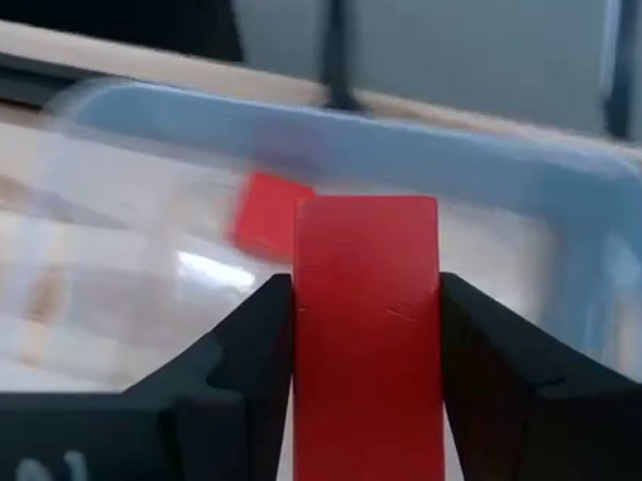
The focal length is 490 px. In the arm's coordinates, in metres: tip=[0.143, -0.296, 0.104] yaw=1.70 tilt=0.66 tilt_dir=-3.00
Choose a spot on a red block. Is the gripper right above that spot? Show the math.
Red block: at (366, 301)
Going straight down, the gripper lands at: (357, 296)
Offset right in the picture ≈ 0.001 m
Offset up in the picture ≈ -0.003 m
Picture right, in the arm's axes = (cos(yaw), sin(yaw)) = (cos(1.70), sin(1.70)) = (-0.129, 0.992)
Picture up, in the arm's axes = (-sin(yaw), cos(yaw)) = (-0.992, -0.129)
Move = offset right * picture right + offset up * picture up = 0.001 * (-0.129, 0.992) + (-0.003) * (-0.992, -0.129) = (0.003, 0.001) m
Goal = tip + move = (0.143, -0.296) + (0.003, 0.001) = (0.146, -0.295) m
Length of the move = sqrt(0.003^2 + 0.001^2) = 0.003 m
Lined up (within 0.02 m)? 0.003 < 0.02, so yes
